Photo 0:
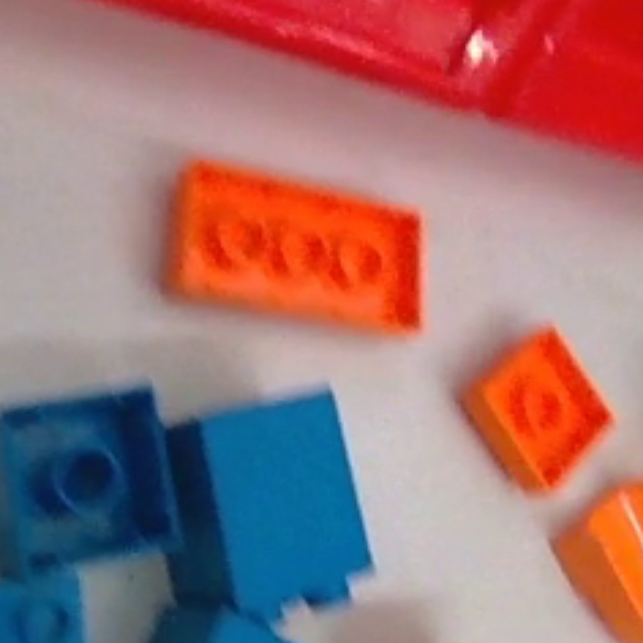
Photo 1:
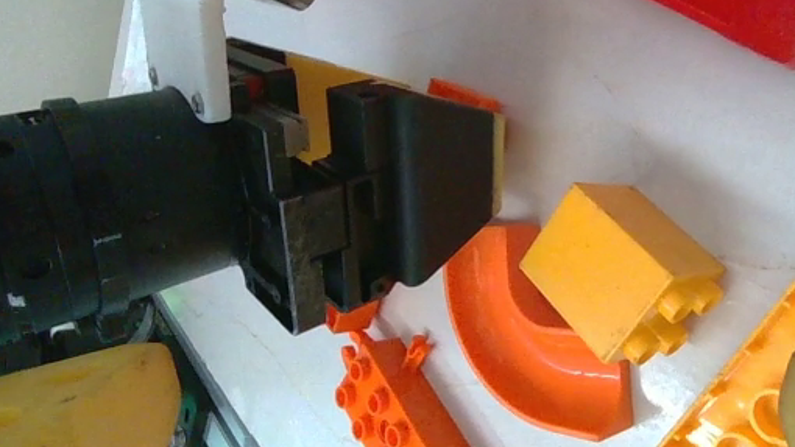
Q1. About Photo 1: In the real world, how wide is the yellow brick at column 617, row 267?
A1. I'd say 1.9 inches.

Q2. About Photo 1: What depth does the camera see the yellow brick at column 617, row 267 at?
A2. Roughly 6.2 inches.

